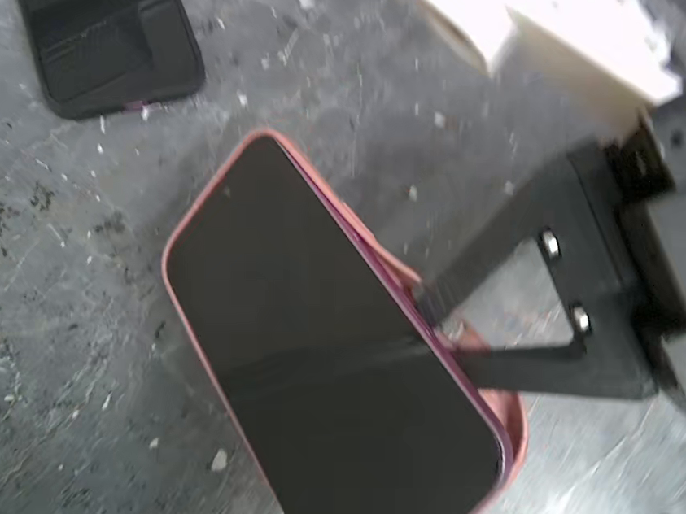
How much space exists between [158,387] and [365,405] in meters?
0.122

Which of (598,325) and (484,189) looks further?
(484,189)

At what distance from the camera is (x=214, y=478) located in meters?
0.245

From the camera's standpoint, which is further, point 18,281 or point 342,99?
point 342,99

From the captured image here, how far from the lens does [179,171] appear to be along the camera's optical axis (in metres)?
0.292

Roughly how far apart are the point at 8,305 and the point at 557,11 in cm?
24.6

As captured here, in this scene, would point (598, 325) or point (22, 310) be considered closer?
point (598, 325)

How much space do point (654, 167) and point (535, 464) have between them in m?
0.183

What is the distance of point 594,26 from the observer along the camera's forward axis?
0.482ft

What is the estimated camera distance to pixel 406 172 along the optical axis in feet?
1.005

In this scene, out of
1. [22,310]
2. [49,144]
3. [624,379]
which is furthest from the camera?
[49,144]

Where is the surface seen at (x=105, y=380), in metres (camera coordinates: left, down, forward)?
(0.098, 0.049, 0.255)

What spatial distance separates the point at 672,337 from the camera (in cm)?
11.1

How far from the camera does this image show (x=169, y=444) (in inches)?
9.77

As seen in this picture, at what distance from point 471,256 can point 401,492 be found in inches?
2.63

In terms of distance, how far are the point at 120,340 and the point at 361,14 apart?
22.1 centimetres

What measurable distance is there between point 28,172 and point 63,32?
0.233ft

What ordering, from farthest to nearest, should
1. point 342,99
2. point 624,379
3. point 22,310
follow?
point 342,99
point 22,310
point 624,379

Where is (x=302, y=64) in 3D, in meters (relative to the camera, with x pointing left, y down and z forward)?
(0.020, -0.104, 0.322)

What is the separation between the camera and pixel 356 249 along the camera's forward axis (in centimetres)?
18.0

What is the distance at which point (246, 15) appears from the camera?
330 millimetres

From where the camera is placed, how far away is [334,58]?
12.87 inches

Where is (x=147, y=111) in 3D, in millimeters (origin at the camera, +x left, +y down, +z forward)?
(96, -70, 301)
